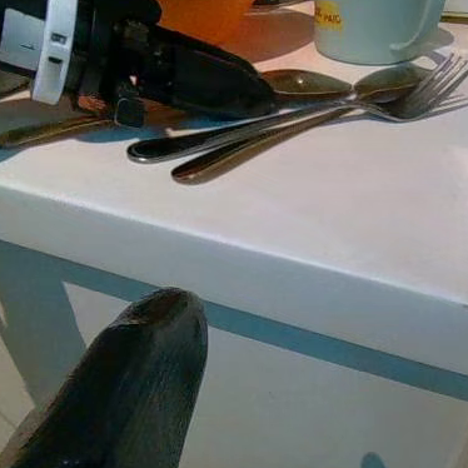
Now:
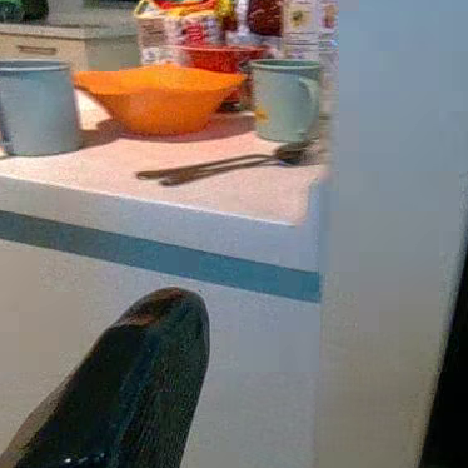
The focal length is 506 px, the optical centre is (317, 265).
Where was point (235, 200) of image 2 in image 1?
[324, 224]
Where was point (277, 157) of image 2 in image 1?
[364, 100]
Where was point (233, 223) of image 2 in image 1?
[328, 285]
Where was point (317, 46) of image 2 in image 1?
out of view
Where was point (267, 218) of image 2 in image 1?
[402, 284]
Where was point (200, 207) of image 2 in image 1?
[259, 246]
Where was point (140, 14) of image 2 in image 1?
out of view
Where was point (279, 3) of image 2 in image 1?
out of view
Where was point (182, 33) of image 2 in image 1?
out of view
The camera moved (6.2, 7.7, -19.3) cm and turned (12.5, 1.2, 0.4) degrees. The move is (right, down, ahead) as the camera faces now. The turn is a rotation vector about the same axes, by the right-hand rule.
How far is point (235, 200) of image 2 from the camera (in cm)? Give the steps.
Match in image 1: (324, 224)
Lens distortion: small
Corrected for the turn = (324, 224) rotated by (-12.5, -1.2, -0.4) degrees = (313, 335)
Disparity in y = 335 - 200 = 135 px
Pixels from centre = 335 - 265 = 70 px
Depth = (focal length × move down - pixels from centre × move ahead) / disparity = (506 × 7.7 - 70 × (-19.3)) / 135 = (3896.2 - (-1351)) / 135 = 5247.2 / 135 = 38.9 cm
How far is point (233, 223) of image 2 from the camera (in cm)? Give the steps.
Match in image 1: (328, 285)
Lens distortion: small
Corrected for the turn = (328, 285) rotated by (-12.5, -1.2, -0.4) degrees = (318, 398)
Disparity in y = 398 - 223 = 175 px
Pixels from centre = 398 - 265 = 133 px
Depth = (focal length × move down - pixels from centre × move ahead) / disparity = (506 × 7.7 - 133 × (-19.3)) / 175 = (3896.2 - (-2566.9)) / 175 = 6463.1 / 175 = 36.9 cm
